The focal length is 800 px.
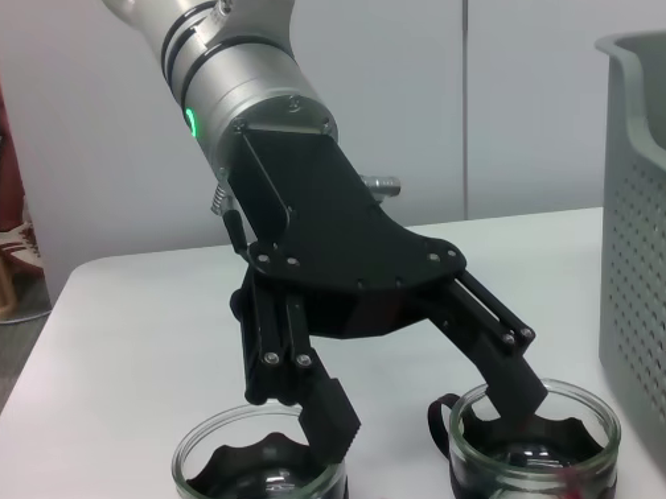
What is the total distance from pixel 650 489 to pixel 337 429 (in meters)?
0.197

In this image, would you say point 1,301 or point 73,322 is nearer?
point 73,322

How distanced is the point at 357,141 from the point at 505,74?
14.7 cm

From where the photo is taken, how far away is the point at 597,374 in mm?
474

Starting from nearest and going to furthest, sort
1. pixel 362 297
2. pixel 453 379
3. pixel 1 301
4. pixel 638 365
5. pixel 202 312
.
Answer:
pixel 362 297
pixel 638 365
pixel 453 379
pixel 202 312
pixel 1 301

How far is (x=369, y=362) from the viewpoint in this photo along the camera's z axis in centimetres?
50.8

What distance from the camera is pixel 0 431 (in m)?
0.470

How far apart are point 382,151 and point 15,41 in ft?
1.075

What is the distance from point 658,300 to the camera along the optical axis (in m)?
0.366

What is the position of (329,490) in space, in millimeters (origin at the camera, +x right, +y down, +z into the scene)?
(-1, 97, 325)

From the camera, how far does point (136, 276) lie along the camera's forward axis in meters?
0.665

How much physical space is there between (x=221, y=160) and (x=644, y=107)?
0.650ft

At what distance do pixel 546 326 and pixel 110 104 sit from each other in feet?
1.391

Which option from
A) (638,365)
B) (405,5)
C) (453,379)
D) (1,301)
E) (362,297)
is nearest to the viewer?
(362,297)

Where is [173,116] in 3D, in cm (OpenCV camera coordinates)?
(-14.1, -11.8, 72.1)

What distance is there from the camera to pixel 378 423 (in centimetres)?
44.8

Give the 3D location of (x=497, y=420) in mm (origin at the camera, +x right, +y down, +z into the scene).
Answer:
(75, 78, 364)

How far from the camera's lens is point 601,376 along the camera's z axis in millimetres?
470

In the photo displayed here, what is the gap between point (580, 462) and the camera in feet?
1.037

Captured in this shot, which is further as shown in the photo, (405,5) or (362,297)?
(405,5)

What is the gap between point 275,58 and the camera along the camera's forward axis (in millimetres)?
390

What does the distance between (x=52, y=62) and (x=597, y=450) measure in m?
0.560
